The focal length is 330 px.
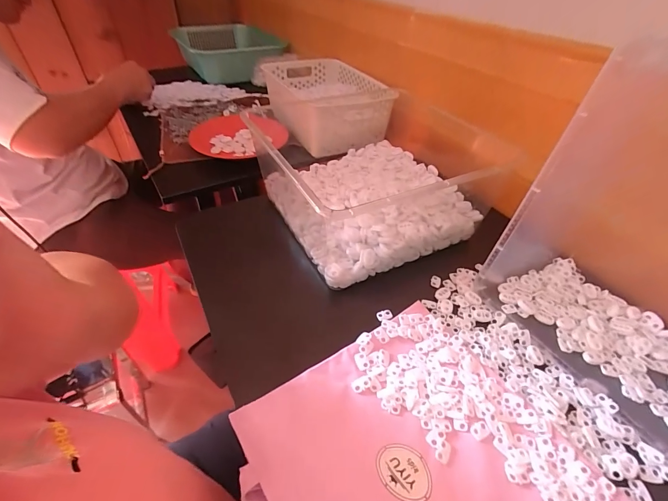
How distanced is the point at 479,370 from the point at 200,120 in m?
0.736

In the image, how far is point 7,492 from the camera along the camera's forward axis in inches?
6.19

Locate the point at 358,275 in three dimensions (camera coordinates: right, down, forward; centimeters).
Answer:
(3.2, 3.1, 42.2)

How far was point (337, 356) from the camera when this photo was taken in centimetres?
35.5

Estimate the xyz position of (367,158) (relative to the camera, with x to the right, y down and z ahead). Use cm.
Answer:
(6.0, -16.2, 58.3)

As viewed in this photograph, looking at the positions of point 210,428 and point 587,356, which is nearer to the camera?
point 587,356

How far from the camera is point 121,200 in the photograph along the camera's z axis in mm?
838

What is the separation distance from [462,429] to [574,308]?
0.746 feet

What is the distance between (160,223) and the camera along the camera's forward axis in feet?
2.837

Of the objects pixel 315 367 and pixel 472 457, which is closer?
pixel 472 457

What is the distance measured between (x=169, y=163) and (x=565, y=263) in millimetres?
680

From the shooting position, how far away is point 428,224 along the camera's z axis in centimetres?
45.7

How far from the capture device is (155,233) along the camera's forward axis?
876 mm

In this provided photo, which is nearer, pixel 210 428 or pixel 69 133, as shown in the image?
pixel 210 428

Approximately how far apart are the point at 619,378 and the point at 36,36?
1571mm

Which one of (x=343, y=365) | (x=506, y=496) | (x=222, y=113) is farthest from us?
(x=222, y=113)

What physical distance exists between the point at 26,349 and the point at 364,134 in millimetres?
639

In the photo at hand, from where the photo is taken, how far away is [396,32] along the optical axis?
0.659 metres

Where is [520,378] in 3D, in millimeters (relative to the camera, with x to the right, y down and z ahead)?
(194, 133, 344)

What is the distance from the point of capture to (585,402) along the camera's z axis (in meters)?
0.328

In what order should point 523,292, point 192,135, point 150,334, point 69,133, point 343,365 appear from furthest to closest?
point 150,334 > point 192,135 > point 69,133 > point 523,292 > point 343,365

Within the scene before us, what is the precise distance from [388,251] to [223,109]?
61.7 cm

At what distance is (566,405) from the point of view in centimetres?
32.5
